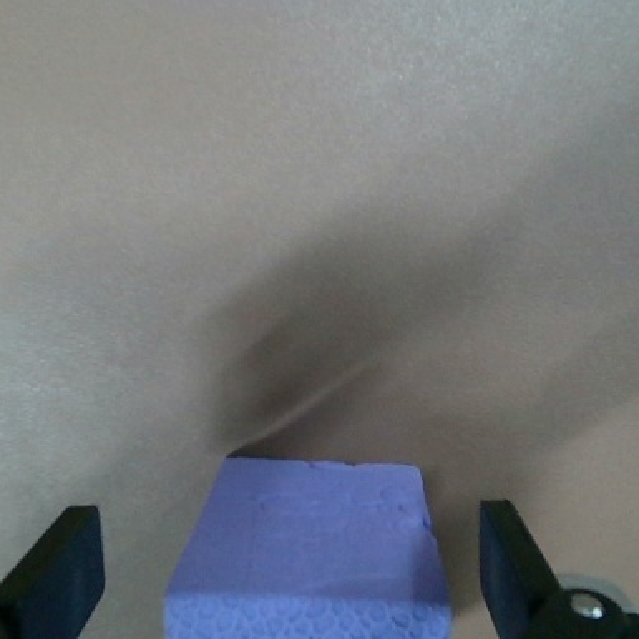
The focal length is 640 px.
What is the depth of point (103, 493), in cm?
19.1
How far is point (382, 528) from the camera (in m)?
0.159
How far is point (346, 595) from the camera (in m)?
0.134
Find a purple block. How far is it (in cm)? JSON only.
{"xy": [309, 570], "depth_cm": 14.1}
